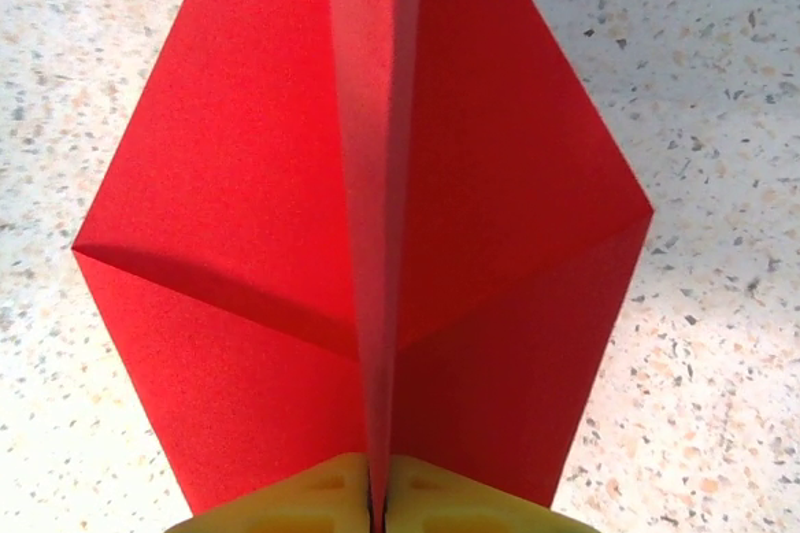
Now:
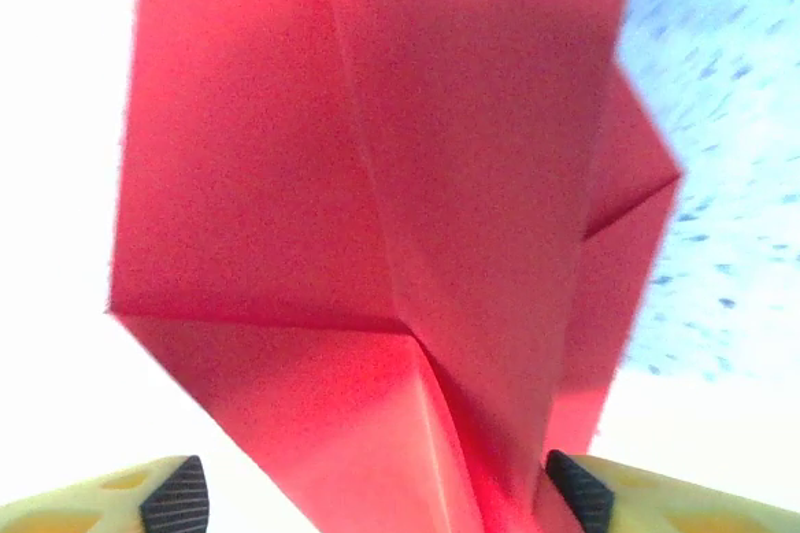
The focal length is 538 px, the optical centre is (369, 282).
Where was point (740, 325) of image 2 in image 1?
[702, 339]
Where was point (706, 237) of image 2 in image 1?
[673, 267]
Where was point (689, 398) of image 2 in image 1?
[661, 395]
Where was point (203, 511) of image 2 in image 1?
on the gripper
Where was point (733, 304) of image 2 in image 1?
[696, 322]
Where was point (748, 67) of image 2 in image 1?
[702, 144]
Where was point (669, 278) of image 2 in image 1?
[644, 297]
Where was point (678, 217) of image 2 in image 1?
[651, 250]
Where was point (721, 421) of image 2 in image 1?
[688, 417]
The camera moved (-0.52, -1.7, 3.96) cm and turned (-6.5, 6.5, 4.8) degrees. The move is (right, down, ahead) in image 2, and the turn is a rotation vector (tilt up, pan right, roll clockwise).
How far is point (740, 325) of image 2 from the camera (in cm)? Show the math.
In image 1: (702, 339)
Lens distortion: small
With the camera's turn undone = (702, 339) rotated by (6.5, -6.5, -4.8) degrees = (623, 252)
Parallax in x = 623 - 740 = -117 px
Pixels from centre = 623 - 369 = 254 px
Depth = (focal length * move right - pixels from centre * move ahead) / parallax = (538 * (-0.52) - 254 * 3.96) / (-117) = (-279.76 - 1005.84) / (-117) = -1285.6 / (-117) = 11.0 cm
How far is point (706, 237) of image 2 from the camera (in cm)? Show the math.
In image 1: (673, 267)
Lens distortion: small
With the camera's turn undone = (673, 267) rotated by (6.5, -6.5, -4.8) degrees = (595, 186)
Parallax in x = 595 - 706 = -111 px
Pixels from centre = 595 - 369 = 226 px
Depth = (focal length * move right - pixels from centre * move ahead) / parallax = (538 * (-0.52) - 226 * 3.96) / (-111) = (-279.76 - 894.96) / (-111) = -1174.72 / (-111) = 10.6 cm
